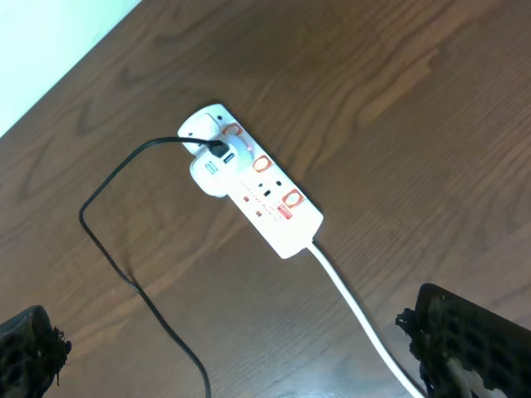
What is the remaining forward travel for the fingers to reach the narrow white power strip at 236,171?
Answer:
29.8 centimeters
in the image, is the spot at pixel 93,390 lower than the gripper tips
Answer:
Yes
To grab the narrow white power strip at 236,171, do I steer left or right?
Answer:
Right
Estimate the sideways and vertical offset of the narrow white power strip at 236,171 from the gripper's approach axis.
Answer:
Right: 1.4 centimeters and down: 6.7 centimeters
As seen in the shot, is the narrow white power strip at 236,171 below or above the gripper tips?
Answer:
Above
